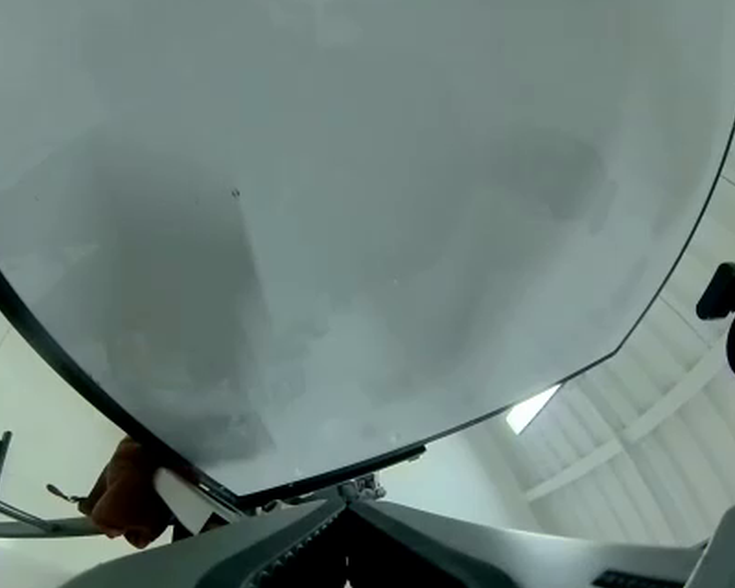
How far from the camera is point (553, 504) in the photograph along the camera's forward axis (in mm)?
1889

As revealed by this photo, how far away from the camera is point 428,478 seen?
2.258 metres

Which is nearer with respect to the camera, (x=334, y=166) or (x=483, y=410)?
(x=334, y=166)

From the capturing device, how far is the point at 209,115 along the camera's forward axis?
0.125 metres

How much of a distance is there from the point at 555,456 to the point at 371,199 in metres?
2.840

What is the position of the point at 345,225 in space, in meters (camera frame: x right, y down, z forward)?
(-0.014, -0.045, 0.184)

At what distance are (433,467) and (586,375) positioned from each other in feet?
5.334

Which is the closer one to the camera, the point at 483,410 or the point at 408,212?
the point at 408,212

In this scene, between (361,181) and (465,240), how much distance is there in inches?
3.81

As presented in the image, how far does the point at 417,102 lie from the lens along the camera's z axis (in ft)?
0.490

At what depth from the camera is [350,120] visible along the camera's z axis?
146mm

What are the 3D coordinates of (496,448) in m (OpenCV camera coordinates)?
(1.382, 1.556, 2.463)

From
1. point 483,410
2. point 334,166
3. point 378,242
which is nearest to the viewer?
point 334,166

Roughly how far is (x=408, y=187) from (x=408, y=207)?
14mm

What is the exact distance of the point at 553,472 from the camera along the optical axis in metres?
1.949

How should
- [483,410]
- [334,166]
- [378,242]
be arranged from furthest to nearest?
[483,410]
[378,242]
[334,166]

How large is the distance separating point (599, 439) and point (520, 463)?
101.4 cm

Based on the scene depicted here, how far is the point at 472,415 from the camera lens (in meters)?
0.435

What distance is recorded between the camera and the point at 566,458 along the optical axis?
6.021 feet

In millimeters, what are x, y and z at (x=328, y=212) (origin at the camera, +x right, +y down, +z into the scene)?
(-24, -51, 176)

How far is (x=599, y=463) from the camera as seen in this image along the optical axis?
1.411m

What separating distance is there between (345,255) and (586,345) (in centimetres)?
49.8
